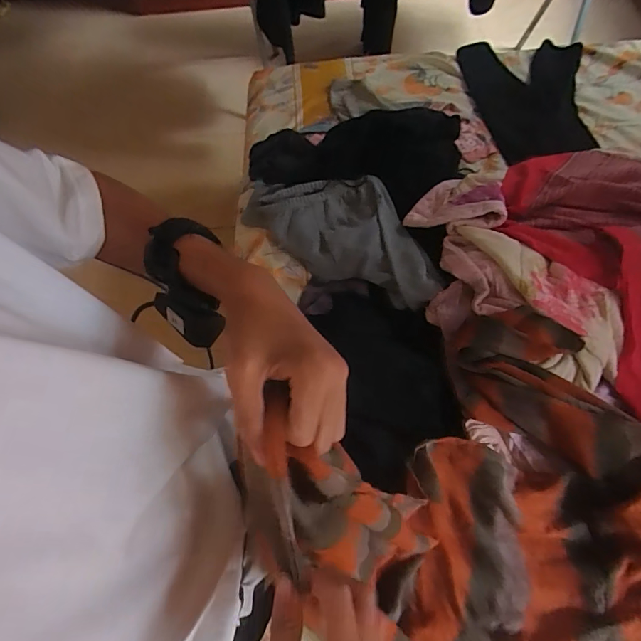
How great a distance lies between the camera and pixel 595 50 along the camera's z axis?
139.8 cm

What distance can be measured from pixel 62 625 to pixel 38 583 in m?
0.027

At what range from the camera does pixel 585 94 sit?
1.283 m

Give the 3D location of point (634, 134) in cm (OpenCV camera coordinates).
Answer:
(92.8, -55.0, 120.2)

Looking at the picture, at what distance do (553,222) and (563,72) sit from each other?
0.789 metres

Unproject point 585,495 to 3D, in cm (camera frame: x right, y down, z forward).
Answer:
(46.6, 30.7, 70.0)

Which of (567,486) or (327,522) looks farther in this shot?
(567,486)

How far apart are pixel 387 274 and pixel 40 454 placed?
763 millimetres

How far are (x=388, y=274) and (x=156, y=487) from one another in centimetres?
69.1

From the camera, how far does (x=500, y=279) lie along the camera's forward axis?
81.6cm

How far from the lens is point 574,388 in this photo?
2.439 feet

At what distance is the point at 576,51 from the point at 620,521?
56.83 inches

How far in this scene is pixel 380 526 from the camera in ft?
1.516

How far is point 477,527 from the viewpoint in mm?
714

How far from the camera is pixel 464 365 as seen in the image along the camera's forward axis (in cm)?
78.5

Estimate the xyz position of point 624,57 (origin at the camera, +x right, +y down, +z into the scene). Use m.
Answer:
(1.004, -0.867, 1.350)

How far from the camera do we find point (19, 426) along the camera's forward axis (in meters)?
0.191

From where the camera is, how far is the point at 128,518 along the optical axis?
0.839 ft

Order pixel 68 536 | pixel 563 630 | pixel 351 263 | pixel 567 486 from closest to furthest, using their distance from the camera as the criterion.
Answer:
pixel 68 536
pixel 563 630
pixel 567 486
pixel 351 263

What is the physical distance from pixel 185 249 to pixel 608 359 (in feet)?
2.608

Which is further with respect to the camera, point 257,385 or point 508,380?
point 508,380

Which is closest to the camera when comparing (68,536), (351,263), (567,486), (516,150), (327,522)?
(68,536)

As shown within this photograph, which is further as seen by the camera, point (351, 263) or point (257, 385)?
point (351, 263)
